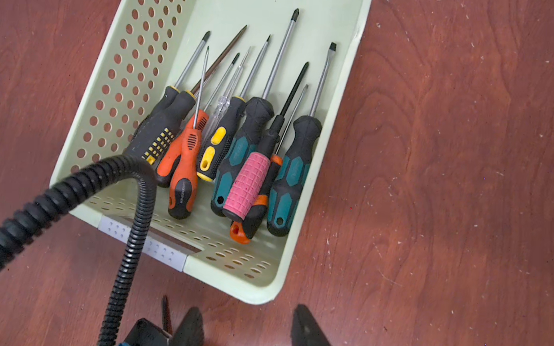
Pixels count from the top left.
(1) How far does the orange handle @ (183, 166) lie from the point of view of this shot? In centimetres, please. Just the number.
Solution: 25.5
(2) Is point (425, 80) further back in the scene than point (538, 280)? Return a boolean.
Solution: True
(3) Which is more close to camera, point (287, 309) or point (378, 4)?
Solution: point (287, 309)
